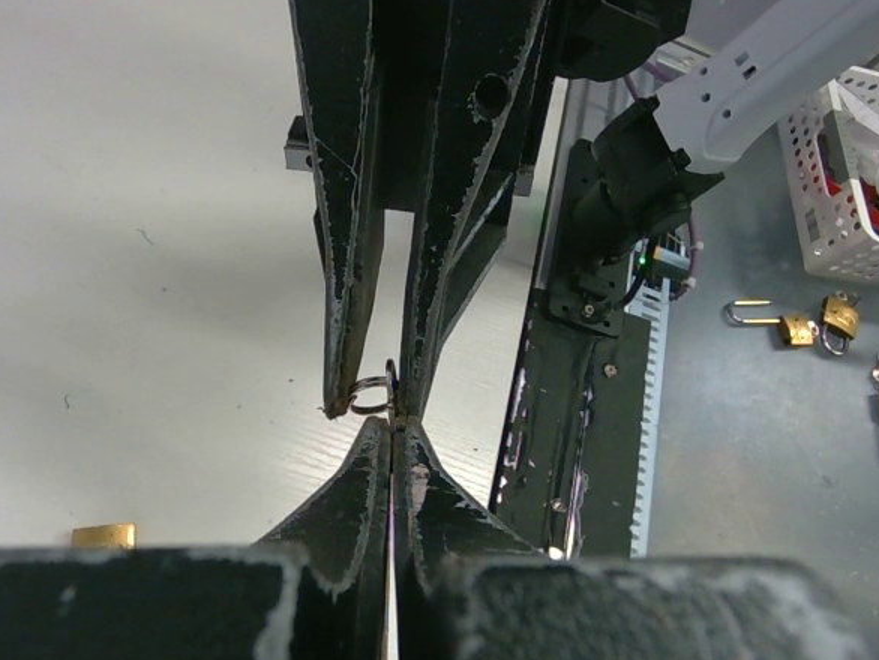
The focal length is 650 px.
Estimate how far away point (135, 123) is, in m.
0.523
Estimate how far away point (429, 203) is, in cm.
15.0
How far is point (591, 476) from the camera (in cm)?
51.2
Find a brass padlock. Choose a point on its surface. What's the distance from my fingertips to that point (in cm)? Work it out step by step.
Where the fingertips would meet: pixel (392, 426), depth ≈ 14.9 cm
Brass padlock: pixel (839, 315), depth ≈ 62.3 cm
Forward = object depth - fingertip depth = 62.3 - 14.9 = 47.4 cm
Right of the fingertips ≈ 42.6 cm
Down from the fingertips ≈ -4.7 cm
Distance = sqrt(forward^2 + right^2 + down^2) = sqrt(47.4^2 + 42.6^2 + (-4.7)^2) = 63.9 cm
